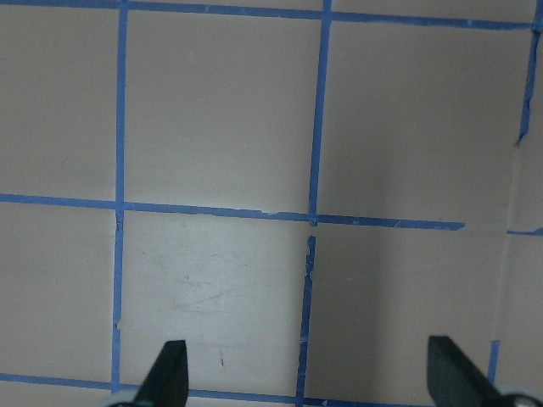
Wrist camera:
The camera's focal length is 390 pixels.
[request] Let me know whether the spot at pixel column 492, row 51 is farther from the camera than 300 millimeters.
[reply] yes
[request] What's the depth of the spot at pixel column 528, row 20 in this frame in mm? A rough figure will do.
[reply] The spot at pixel column 528, row 20 sits 454 millimeters from the camera.
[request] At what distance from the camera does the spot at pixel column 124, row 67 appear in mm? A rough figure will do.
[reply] The distance from the camera to the spot at pixel column 124, row 67 is 472 millimeters.
